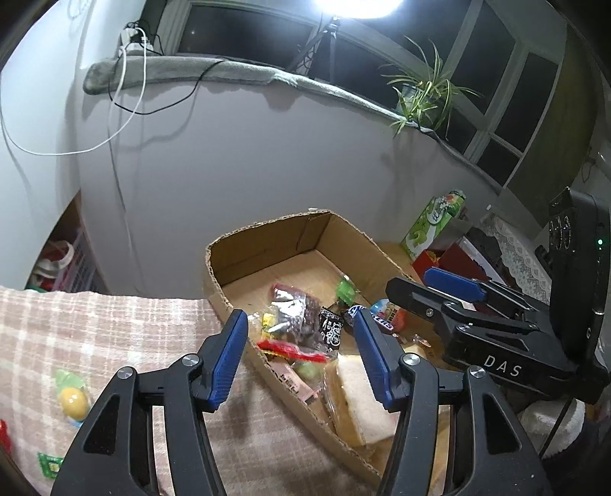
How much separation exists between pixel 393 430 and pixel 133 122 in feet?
2.067

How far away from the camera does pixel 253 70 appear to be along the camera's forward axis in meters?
0.348

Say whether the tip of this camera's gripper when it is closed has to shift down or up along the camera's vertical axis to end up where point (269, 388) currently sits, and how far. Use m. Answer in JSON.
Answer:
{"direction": "down", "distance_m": 0.075}

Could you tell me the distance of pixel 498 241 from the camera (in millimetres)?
854

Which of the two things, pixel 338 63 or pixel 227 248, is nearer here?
pixel 227 248

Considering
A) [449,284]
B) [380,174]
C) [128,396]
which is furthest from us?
[380,174]

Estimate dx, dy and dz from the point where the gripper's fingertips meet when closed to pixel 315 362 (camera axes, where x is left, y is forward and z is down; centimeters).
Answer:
(-1.2, 5.0, 5.6)

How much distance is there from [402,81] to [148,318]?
2.517ft

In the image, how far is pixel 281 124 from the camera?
45.7cm

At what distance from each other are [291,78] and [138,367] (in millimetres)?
514

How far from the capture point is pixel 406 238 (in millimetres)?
858

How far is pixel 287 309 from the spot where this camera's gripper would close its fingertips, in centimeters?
6.0

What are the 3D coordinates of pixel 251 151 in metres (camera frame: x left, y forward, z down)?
(0.113, 0.484, -0.230)

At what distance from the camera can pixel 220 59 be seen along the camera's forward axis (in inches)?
12.68

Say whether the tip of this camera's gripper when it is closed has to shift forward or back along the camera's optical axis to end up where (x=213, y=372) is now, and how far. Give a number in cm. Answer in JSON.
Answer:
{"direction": "back", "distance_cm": 6.1}

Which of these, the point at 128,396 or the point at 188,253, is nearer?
the point at 128,396

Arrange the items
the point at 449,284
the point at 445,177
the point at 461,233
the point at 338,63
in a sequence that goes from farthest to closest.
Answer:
1. the point at 461,233
2. the point at 445,177
3. the point at 338,63
4. the point at 449,284

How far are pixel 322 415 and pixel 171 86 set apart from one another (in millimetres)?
564

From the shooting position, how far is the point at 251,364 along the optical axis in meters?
0.177

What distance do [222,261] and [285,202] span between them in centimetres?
43.9

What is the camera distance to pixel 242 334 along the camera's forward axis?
0.103 m

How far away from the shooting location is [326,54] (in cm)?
39.8

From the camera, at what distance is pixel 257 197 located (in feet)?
1.894

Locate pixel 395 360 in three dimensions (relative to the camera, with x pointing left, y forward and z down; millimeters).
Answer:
(-34, 74, 39)

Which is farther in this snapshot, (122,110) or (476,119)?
(476,119)

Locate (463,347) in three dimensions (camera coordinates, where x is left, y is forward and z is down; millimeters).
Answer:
(-73, 81, 42)

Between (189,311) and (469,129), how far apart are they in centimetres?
215.8
